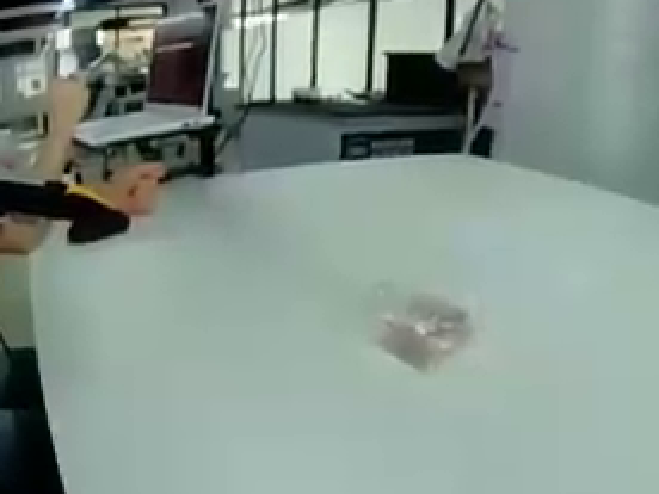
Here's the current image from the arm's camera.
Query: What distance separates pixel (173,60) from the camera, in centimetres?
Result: 103.2 cm
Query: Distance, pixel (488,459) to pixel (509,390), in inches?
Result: 3.2 in
